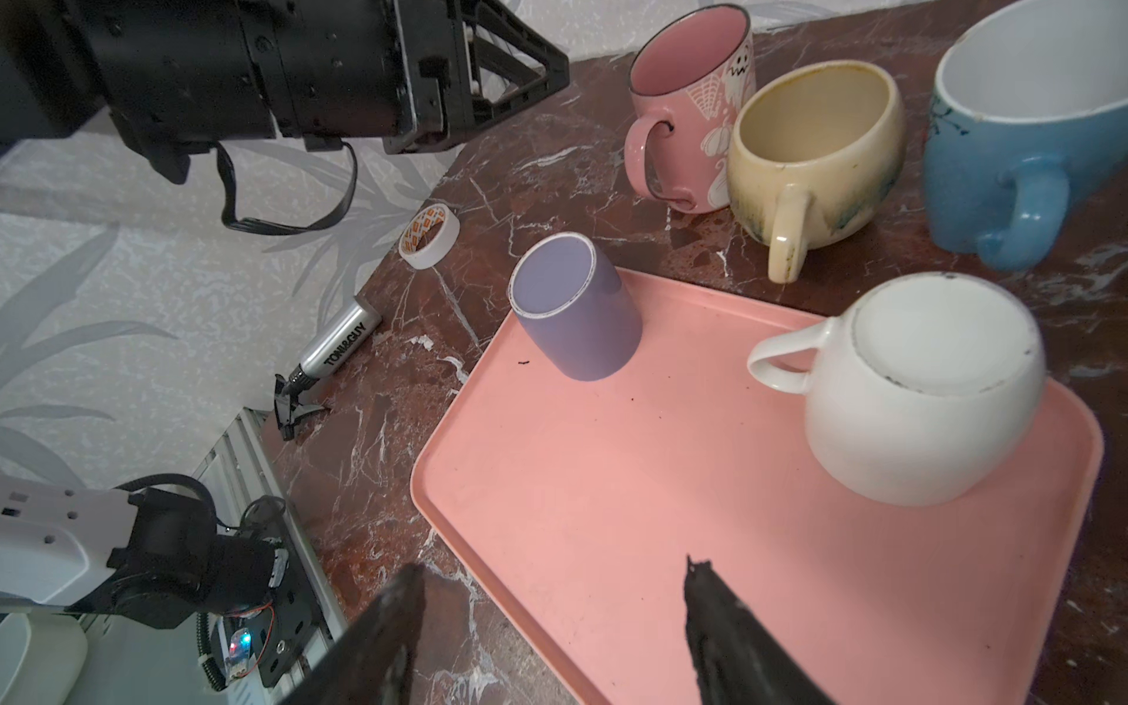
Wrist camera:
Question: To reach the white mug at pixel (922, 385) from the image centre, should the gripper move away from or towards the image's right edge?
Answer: Towards

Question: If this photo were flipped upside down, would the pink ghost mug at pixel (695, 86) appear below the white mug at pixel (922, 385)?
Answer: Yes

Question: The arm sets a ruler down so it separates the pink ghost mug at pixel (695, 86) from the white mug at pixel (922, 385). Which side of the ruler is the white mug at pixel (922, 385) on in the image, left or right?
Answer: Right

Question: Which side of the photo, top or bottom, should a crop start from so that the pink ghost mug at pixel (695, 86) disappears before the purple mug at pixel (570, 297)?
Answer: Top

